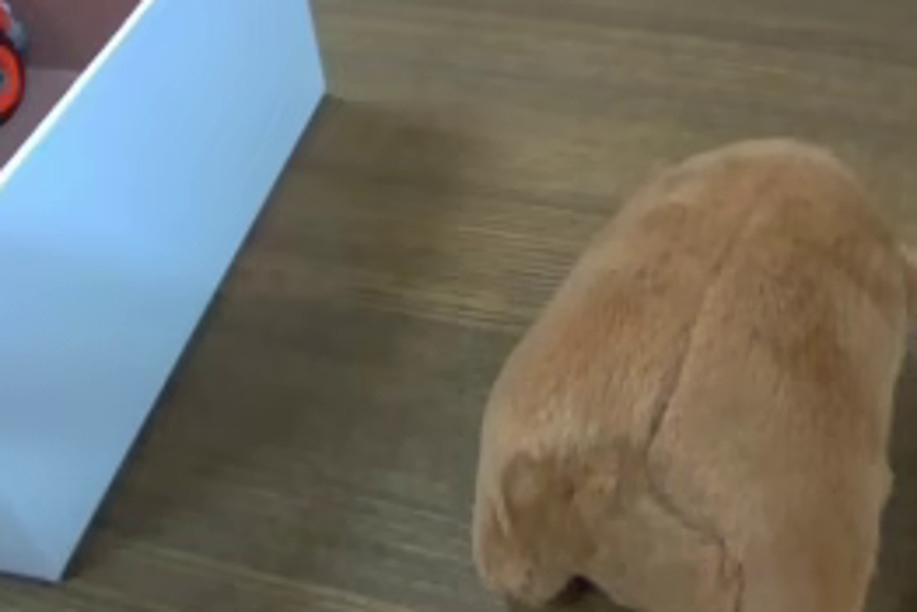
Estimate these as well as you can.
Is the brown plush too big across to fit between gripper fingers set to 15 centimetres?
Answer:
No.
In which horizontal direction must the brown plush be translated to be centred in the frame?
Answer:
Left.
